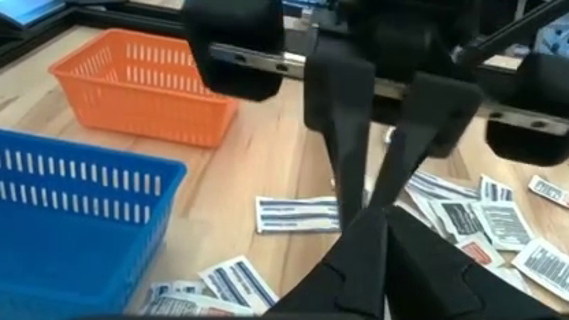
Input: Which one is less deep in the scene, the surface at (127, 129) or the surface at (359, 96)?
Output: surface at (359, 96)
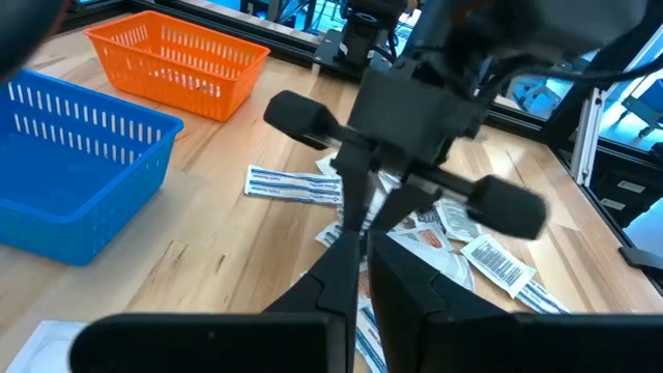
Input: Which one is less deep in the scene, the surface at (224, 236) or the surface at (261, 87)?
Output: surface at (224, 236)
